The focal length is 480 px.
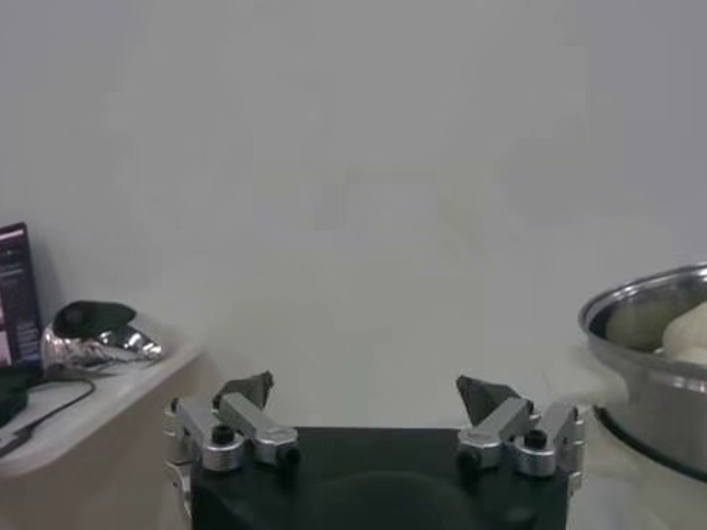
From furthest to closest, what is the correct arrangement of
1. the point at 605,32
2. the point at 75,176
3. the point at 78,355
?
the point at 75,176 > the point at 78,355 > the point at 605,32

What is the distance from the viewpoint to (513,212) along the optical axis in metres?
0.69

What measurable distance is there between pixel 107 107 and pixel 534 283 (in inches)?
28.93

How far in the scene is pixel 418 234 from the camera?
0.71 metres

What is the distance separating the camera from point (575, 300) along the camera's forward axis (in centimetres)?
68.7

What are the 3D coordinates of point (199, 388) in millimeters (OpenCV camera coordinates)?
(-259, 207, 791)

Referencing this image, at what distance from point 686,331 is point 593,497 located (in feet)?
0.70

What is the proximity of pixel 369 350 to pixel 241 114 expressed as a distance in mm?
420

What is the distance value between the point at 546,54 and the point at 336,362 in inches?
21.40

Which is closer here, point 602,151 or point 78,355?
point 602,151

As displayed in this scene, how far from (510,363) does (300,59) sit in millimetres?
557

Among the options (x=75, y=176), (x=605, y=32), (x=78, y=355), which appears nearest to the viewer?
(x=605, y=32)

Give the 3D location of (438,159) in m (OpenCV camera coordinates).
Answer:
(0.124, -0.155, 0.697)

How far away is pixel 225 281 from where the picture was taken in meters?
0.77

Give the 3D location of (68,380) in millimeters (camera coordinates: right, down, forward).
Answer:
(-433, 176, 707)

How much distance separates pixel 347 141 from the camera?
0.72 metres

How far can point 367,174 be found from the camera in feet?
2.35

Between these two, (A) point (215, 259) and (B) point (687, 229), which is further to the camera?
(A) point (215, 259)

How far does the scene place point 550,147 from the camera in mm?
669

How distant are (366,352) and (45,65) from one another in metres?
0.72

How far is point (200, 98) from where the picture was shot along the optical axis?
0.75 metres

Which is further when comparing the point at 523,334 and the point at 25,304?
the point at 25,304

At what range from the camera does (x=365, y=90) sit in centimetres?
70.4
